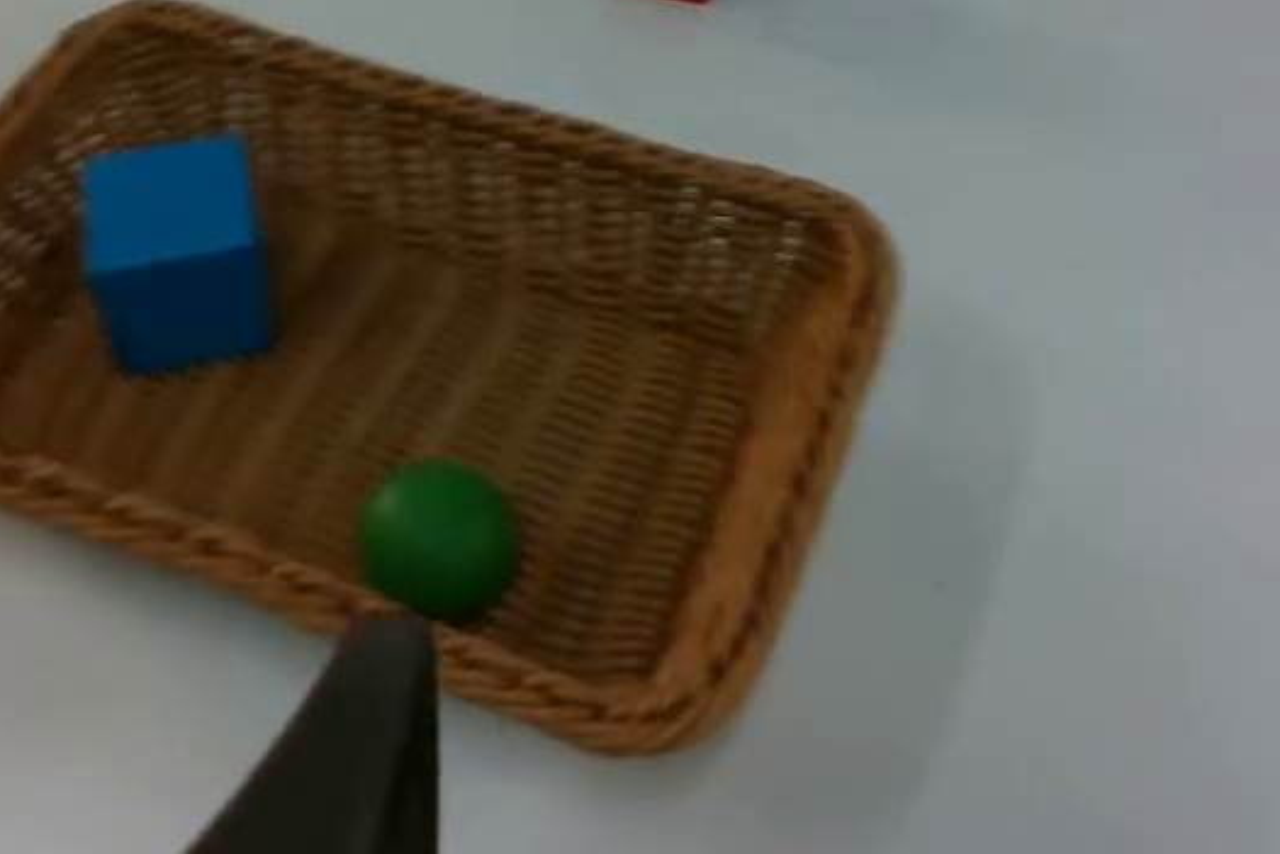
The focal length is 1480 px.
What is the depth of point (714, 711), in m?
0.357
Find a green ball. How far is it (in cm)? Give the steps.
Position in the image: (439, 531)
Edge pixels: (361, 541), (517, 541)
Size in pixels = 517 - 361 = 156 px
True size: about 4.3 cm
Distance from the camera = focal length * true size / size in pixels = 1480 * 4.3 / 156 = 40.8 cm
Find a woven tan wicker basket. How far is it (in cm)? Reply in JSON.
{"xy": [612, 319], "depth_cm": 49.4}
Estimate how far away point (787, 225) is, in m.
0.452
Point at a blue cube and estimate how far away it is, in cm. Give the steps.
Position in the image: (173, 244)
Edge pixels: (156, 148), (192, 364)
Size in pixels = sqrt((192 - 156)^2 + (364 - 148)^2) = 219 px
True size: about 7.1 cm
Distance from the camera = focal length * true size / size in pixels = 1480 * 7.1 / 219 = 48.0 cm
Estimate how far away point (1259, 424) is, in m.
0.475
